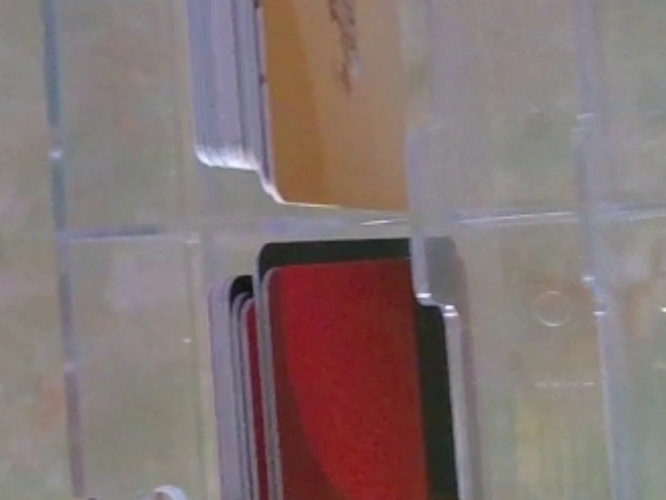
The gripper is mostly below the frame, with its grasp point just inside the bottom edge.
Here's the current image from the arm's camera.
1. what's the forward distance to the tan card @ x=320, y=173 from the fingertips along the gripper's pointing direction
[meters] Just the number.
0.026
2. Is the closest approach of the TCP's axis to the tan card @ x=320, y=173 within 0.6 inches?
No
